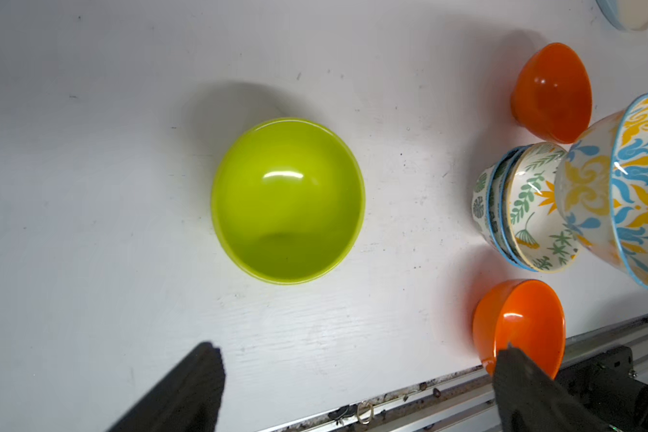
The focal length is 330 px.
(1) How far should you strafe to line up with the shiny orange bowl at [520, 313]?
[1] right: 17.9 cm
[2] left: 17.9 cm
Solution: 1
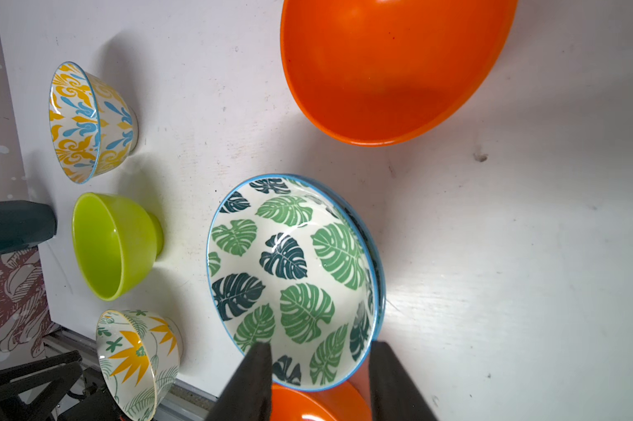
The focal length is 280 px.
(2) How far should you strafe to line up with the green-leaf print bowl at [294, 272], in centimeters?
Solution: Left: 1.9 cm.
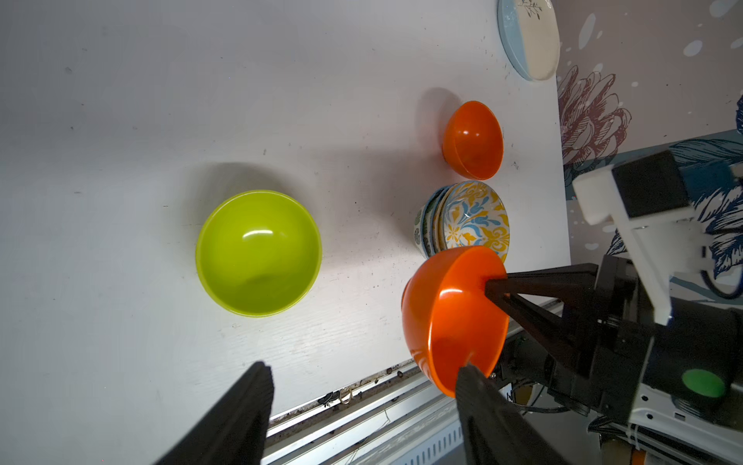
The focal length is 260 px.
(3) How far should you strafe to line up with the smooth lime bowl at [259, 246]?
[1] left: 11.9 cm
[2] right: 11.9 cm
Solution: 1
